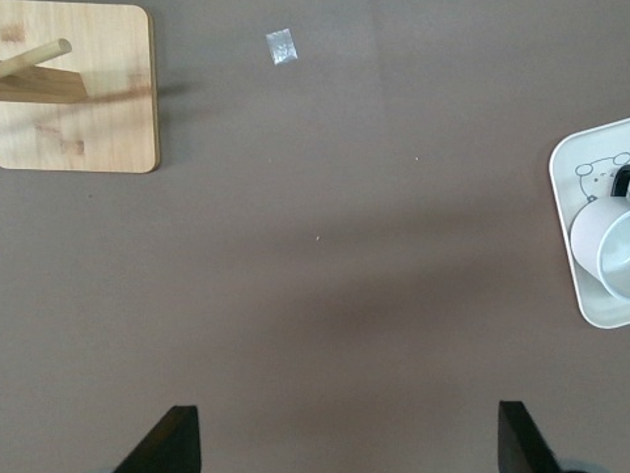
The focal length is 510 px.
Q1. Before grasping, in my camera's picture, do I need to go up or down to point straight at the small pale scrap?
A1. up

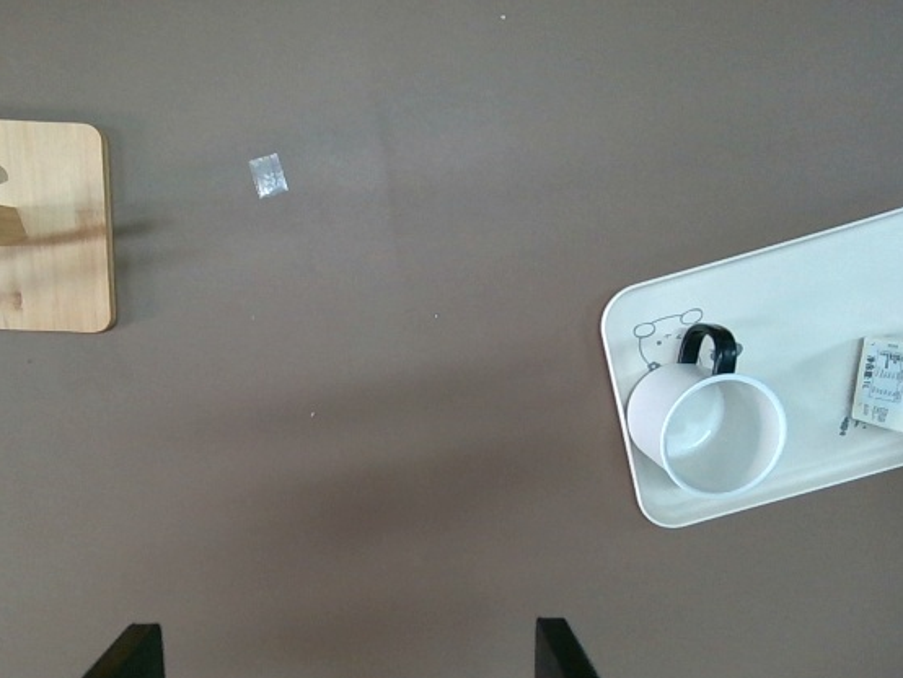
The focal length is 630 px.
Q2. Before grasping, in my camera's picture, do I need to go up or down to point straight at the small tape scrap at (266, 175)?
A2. up

